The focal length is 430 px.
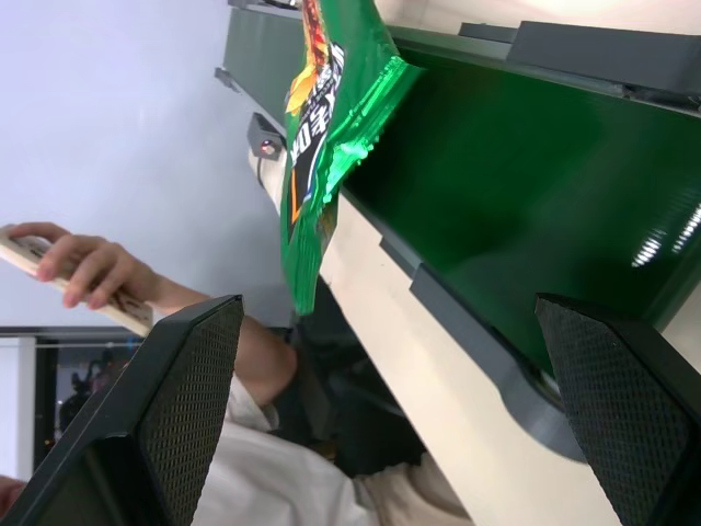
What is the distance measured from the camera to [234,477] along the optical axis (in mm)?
546

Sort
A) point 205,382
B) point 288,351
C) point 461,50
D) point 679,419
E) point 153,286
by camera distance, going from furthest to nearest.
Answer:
point 288,351 > point 153,286 > point 461,50 > point 205,382 > point 679,419

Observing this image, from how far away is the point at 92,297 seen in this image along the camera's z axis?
17.47 inches

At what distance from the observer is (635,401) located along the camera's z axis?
6.6 cm

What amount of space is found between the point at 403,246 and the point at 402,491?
0.550 meters

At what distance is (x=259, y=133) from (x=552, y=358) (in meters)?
0.542

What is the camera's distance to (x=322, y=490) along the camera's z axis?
23.70 inches

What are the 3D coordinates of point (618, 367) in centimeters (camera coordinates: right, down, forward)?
(4.4, 1.7, 7.1)

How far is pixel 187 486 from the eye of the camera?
69 mm

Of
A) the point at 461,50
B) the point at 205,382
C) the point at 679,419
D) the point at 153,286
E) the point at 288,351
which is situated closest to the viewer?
the point at 679,419

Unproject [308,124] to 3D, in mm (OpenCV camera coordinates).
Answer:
(-22, -74, 221)

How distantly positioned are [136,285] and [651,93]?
0.523 m

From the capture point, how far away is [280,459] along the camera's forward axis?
0.608 metres

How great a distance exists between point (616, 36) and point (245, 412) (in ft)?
2.253

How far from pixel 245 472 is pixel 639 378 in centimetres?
58.6

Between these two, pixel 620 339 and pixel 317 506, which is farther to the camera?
pixel 317 506

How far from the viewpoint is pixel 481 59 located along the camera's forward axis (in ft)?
0.496

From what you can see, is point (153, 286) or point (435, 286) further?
point (153, 286)

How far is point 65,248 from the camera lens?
1.438 feet

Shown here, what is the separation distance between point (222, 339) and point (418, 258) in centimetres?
10.3

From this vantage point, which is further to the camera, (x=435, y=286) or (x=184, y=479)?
(x=435, y=286)

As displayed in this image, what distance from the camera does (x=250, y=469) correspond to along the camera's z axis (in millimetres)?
571

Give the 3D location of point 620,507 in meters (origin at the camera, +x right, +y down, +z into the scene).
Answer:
(0.045, 0.040, 0.071)
